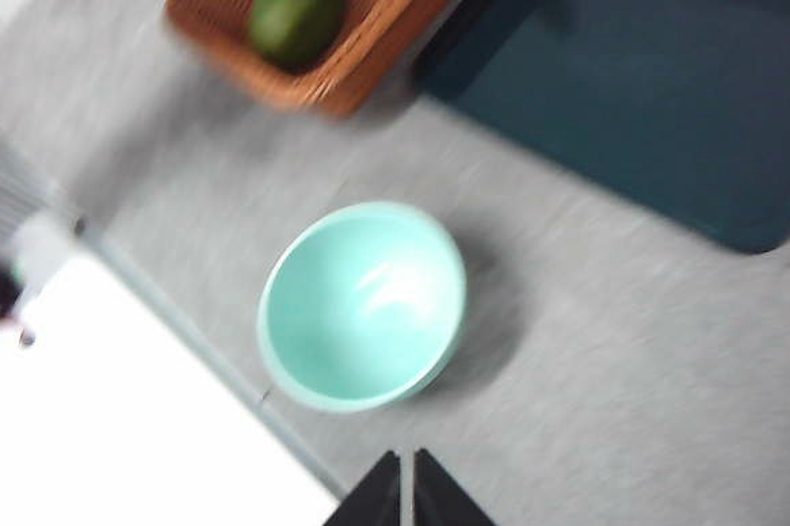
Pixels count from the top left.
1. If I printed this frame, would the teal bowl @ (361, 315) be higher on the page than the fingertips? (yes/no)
Yes.
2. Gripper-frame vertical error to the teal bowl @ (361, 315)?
6.3 centimeters down.
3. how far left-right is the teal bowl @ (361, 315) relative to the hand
2.7 centimeters left.
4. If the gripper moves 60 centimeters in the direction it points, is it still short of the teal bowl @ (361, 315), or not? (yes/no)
No.
